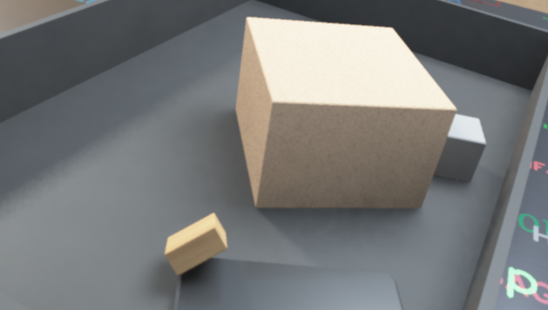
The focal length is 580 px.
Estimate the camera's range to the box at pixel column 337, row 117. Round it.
0.40m.
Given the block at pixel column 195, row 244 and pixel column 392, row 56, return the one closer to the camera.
The block at pixel column 195, row 244.
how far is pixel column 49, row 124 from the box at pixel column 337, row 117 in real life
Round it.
0.25m.
